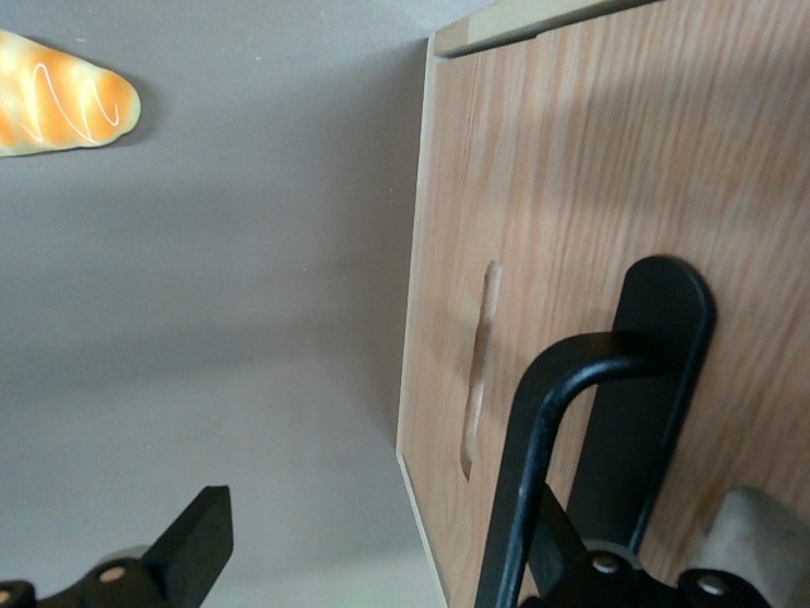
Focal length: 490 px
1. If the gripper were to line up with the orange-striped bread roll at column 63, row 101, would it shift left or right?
Left.
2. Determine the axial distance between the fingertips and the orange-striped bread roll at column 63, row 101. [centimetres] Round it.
13 cm.
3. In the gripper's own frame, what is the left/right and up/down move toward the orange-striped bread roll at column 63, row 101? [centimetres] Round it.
17 cm to the left and 15 cm up.
